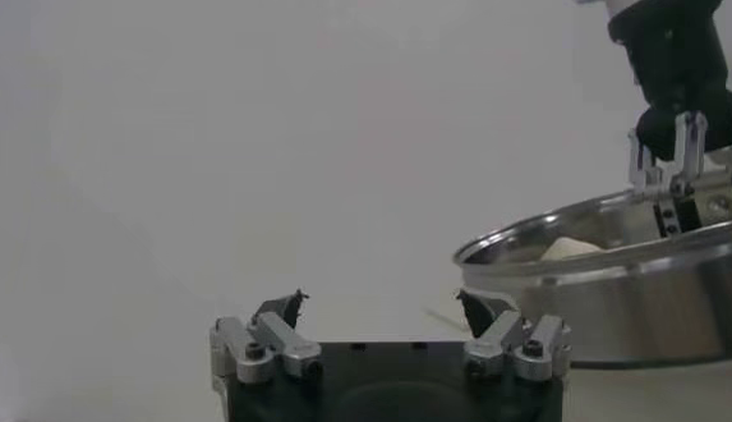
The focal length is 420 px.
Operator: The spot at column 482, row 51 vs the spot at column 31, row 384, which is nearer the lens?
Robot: the spot at column 31, row 384
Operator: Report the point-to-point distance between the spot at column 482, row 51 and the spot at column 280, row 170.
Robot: around 15.7 inches
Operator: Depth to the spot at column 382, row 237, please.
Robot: around 26.1 inches
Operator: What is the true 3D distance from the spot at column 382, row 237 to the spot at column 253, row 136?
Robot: around 9.8 inches
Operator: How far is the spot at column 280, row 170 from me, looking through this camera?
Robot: around 24.7 inches
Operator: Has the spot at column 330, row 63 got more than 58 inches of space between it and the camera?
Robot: no
